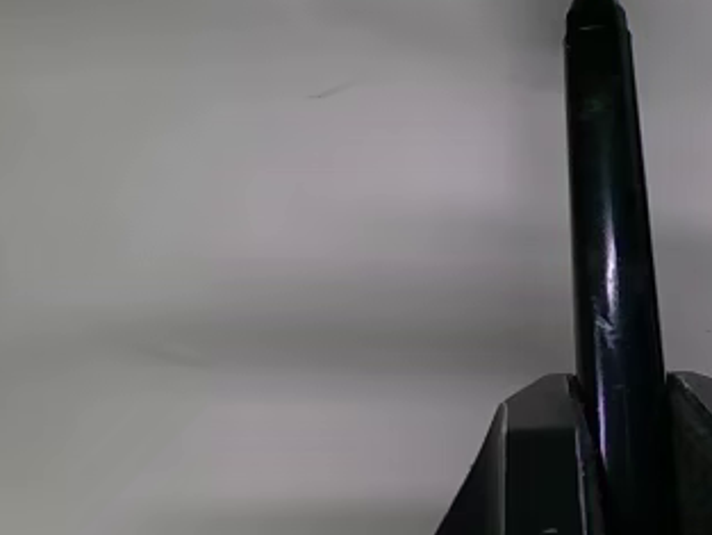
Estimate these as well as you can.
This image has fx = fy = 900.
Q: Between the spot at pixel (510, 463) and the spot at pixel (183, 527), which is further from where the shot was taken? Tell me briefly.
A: The spot at pixel (183, 527) is further.
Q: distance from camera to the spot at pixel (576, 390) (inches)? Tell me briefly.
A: Maybe 3.5 inches.
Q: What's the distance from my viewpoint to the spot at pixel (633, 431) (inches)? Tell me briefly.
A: 3.3 inches, roughly.
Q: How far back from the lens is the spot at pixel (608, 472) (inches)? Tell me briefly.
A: About 3.2 inches.
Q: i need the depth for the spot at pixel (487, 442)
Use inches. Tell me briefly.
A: It's roughly 3.0 inches from the lens.
